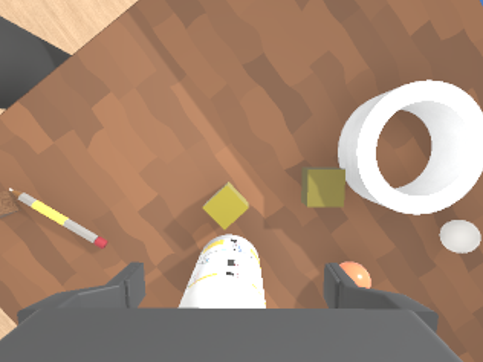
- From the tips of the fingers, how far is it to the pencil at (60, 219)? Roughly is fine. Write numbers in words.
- twenty-two centimetres
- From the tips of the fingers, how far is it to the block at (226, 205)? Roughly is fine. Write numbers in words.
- twelve centimetres
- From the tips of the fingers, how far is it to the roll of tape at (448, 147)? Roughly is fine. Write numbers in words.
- twenty-three centimetres
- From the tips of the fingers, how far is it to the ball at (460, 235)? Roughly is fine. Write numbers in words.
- twenty-four centimetres
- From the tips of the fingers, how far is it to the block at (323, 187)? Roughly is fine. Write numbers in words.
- fifteen centimetres
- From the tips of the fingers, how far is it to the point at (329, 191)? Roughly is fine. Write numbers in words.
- fifteen centimetres
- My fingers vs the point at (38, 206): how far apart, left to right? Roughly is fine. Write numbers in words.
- left: nineteen centimetres
